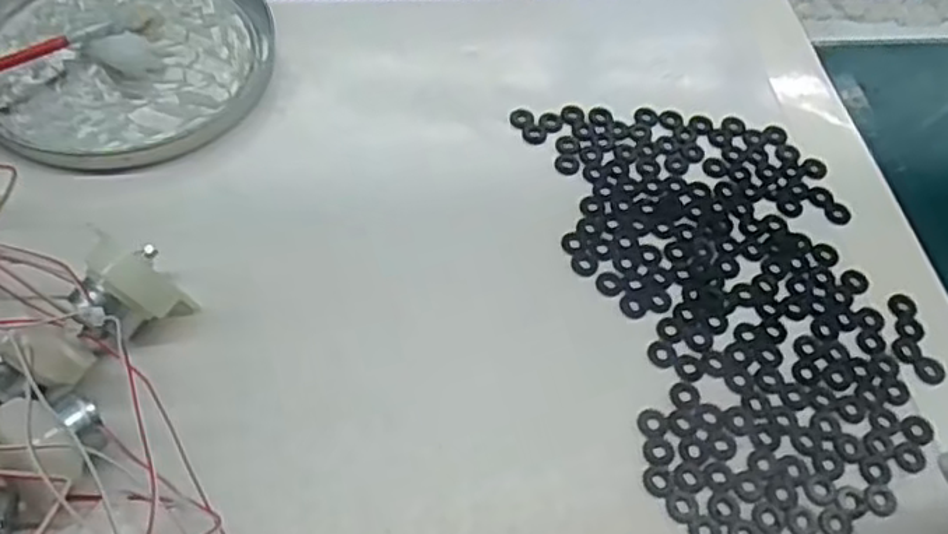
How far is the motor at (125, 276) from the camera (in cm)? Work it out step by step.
Edges: (68, 300), (194, 300)
Real span ≈ 4.3 cm
Span in pixels = 194 - 68 = 126 px
Focal length ≈ 810 px
Depth = focal length · real span / span in pixels = 810 · 4.3 / 126 = 27.6 cm
